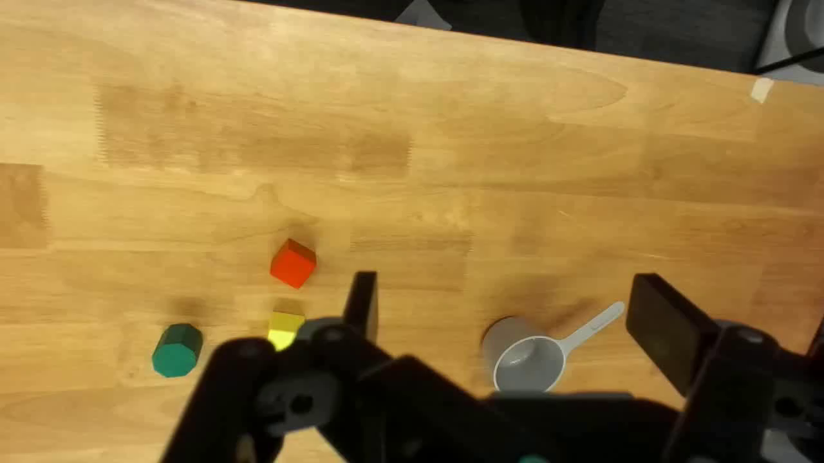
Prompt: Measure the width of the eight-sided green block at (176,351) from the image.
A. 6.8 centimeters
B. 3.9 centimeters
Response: B

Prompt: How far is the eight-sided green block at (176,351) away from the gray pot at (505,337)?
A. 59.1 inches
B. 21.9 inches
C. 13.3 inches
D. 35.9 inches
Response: C

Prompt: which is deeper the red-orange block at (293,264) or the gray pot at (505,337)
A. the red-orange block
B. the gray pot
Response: B

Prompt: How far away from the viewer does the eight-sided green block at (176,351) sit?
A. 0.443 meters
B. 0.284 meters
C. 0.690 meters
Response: A

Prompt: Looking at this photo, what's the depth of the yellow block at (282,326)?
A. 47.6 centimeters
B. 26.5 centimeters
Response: A

